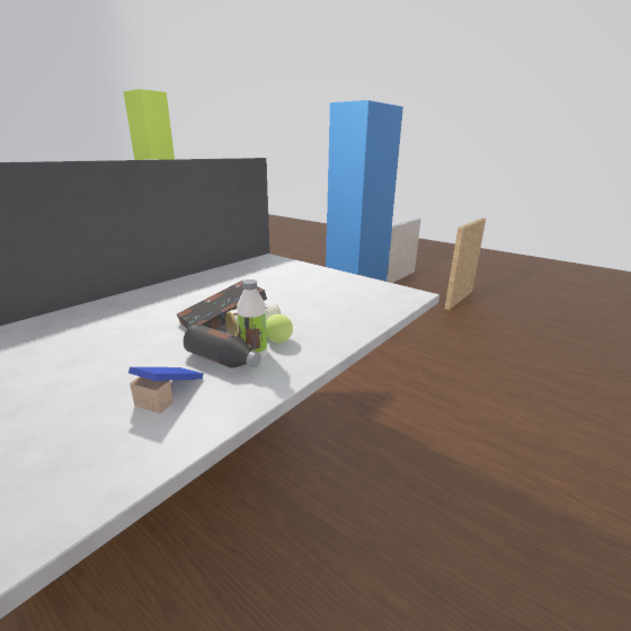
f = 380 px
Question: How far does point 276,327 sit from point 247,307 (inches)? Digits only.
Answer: 4.1

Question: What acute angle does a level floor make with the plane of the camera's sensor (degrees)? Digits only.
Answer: 66

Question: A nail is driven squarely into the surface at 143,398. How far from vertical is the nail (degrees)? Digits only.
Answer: 90

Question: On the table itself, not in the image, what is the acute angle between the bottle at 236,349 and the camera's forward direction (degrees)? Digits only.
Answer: 59

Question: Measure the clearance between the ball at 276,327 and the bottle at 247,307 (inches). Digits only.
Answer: 0.5

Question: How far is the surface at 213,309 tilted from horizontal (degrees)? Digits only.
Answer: 14

